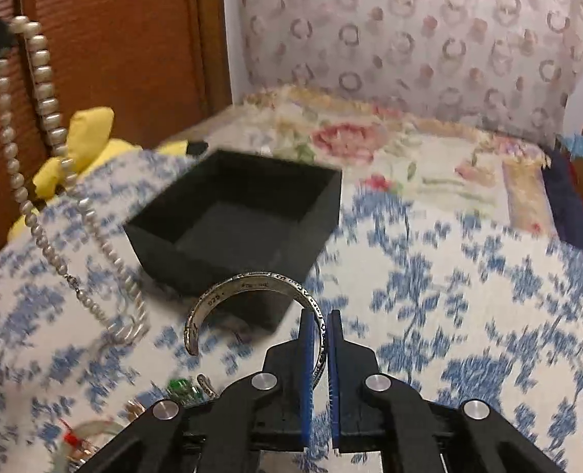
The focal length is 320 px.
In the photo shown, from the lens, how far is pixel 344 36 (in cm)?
166.8

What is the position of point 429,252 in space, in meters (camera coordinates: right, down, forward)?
(0.117, 0.014, 0.250)

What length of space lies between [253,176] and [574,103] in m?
2.11

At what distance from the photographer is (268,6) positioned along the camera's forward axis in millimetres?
1699

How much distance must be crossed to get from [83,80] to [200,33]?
573 millimetres

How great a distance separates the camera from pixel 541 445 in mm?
116

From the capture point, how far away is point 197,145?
0.73 meters

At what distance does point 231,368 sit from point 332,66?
6.728 ft

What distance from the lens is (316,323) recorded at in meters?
0.11

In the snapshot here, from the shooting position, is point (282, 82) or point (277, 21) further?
point (282, 82)

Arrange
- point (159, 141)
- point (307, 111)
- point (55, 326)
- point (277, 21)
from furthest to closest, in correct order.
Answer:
point (277, 21)
point (307, 111)
point (159, 141)
point (55, 326)

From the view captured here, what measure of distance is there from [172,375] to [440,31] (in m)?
2.00

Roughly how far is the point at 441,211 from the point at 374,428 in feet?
0.88

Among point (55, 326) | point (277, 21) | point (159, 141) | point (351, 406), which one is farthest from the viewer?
point (277, 21)

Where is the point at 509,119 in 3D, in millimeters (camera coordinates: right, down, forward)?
(1315, -737, 1504)

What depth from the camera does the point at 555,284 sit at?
20.8cm

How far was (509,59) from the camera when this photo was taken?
1288 mm

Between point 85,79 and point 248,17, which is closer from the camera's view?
point 85,79

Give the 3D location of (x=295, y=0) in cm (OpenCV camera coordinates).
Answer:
(-1.3, -151.2, 161.3)

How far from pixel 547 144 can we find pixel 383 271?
2025 millimetres

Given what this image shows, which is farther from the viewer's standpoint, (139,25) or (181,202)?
(139,25)

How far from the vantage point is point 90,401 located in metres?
0.17

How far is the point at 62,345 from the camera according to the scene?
198mm
